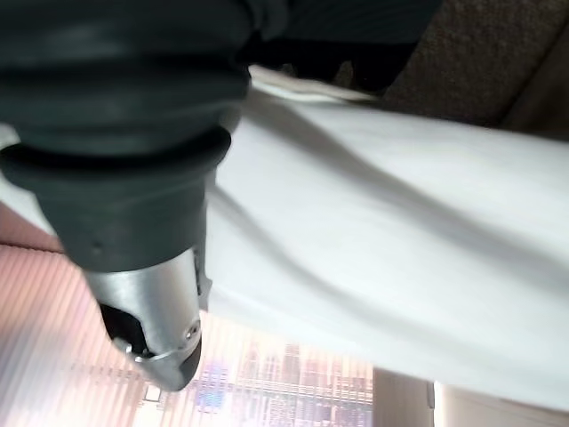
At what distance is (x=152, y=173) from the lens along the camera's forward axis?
0.093 m

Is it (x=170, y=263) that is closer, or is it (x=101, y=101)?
(x=101, y=101)

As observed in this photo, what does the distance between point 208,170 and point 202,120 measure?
1.7 centimetres

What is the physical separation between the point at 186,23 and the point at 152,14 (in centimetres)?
1.7

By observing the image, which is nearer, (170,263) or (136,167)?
(136,167)

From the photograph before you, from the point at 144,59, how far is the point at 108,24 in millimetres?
39

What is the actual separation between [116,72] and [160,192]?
4.7 centimetres

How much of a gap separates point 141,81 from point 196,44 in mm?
23

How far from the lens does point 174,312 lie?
20.5 centimetres

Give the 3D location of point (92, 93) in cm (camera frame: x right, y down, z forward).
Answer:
(-5.2, -3.9, 8.2)

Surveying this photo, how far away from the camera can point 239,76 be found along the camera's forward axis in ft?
0.311

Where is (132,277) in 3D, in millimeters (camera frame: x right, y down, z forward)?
(-84, 30, 171)

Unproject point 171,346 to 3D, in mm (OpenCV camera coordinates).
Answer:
(-78, 93, 219)

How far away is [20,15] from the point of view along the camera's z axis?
9.9 cm

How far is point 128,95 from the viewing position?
0.079 meters

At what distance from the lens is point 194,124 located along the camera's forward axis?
0.313 ft

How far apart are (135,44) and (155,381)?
20.6 cm

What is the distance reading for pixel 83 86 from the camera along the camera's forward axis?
0.084 meters

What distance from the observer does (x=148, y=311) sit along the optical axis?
19.3 centimetres

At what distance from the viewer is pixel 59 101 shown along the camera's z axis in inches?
3.90
